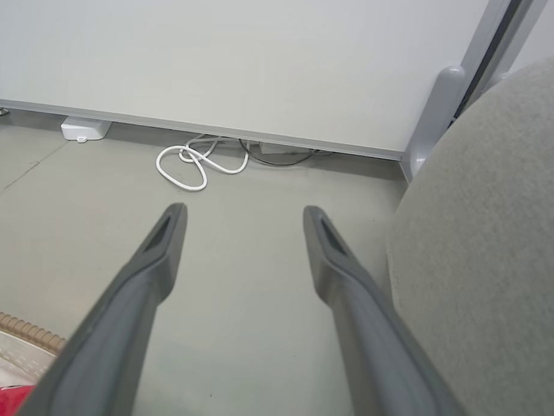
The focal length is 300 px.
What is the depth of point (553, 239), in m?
0.13
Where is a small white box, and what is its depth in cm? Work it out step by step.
Pixel: (86, 127)
Edge pixels: (61, 127), (106, 133)
Apparent size = √((106 − 61)² + (133 − 127)²) = 45 px
True size ≈ 9.9 cm
Distance = focal length × true size / apparent size = 300 × 9.9 / 45 = 66.0 cm
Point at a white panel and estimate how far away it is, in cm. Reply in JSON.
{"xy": [225, 56], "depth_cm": 50.7}
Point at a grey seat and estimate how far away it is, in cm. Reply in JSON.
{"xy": [515, 224], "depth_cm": 15.3}
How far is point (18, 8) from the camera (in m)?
0.52
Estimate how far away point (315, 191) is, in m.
0.59
